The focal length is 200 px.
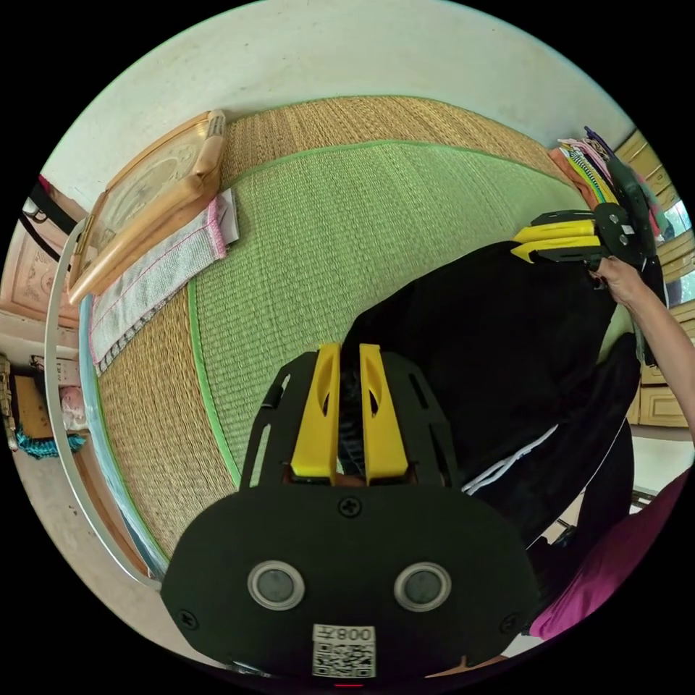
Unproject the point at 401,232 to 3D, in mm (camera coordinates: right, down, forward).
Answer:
(74, -175, 257)

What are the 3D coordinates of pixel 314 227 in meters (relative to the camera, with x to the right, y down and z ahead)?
(-0.049, -0.176, 0.251)

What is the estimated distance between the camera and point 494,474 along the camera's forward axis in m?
0.210

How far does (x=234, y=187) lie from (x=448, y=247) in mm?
373

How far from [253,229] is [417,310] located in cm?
26.2

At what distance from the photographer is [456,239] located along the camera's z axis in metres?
0.260

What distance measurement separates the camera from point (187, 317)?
236mm

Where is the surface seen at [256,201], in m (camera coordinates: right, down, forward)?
(-0.147, -0.240, 0.249)

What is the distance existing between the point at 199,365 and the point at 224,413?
0.074 metres

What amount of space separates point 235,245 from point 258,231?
0.040 m

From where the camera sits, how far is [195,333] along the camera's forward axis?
0.762 ft

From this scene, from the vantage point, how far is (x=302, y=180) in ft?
0.834

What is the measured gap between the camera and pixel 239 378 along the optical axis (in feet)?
0.767

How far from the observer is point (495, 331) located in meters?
0.231

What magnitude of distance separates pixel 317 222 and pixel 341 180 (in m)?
0.099

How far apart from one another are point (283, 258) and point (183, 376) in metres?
0.217

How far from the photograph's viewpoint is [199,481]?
219 millimetres

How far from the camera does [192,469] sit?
0.220m
